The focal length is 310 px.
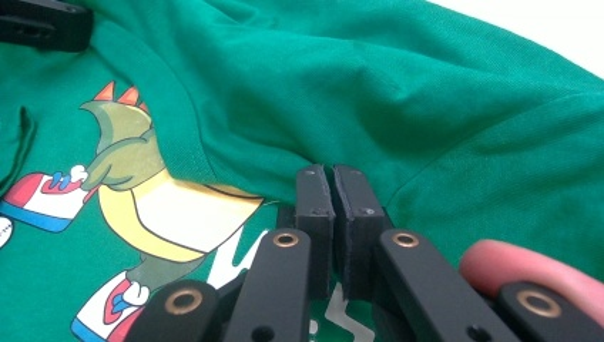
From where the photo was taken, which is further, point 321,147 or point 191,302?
point 321,147

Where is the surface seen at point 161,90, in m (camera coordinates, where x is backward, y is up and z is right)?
(-0.162, 0.042, -0.073)

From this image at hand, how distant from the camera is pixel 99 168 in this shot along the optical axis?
0.447 ft

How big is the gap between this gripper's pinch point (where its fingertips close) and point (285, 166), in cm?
2.3

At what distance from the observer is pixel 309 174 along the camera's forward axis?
9.9cm

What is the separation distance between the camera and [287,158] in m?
0.13

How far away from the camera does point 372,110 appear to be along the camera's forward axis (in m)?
0.12

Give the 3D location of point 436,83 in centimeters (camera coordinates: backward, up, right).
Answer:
(-10.8, 3.1, 4.7)

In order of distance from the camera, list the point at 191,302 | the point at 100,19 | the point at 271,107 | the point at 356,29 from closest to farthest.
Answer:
the point at 191,302, the point at 271,107, the point at 356,29, the point at 100,19

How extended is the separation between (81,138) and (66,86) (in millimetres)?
44

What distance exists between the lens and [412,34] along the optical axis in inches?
5.51

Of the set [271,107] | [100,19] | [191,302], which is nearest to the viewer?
[191,302]

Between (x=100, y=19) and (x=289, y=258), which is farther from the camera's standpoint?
(x=100, y=19)

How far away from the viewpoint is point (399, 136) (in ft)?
0.38

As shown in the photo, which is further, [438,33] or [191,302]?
[438,33]

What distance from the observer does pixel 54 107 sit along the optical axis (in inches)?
6.42

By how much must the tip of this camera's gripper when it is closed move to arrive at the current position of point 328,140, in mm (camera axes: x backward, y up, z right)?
(-13, 19, 2)

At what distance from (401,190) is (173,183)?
0.309 ft

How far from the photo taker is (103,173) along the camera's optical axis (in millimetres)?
135

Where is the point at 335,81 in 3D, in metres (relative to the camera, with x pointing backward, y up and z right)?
(-0.121, 0.035, 0.013)

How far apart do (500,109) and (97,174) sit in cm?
15.9

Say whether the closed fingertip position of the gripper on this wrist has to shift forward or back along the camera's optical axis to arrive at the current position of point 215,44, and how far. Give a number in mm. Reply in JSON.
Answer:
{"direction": "forward", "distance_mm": 35}

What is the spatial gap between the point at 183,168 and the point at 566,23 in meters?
0.21

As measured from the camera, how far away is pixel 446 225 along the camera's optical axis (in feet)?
0.34

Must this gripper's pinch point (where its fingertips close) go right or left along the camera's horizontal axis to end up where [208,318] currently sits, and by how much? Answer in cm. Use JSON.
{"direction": "left", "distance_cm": 2.4}

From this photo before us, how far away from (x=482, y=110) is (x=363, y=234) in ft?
0.21
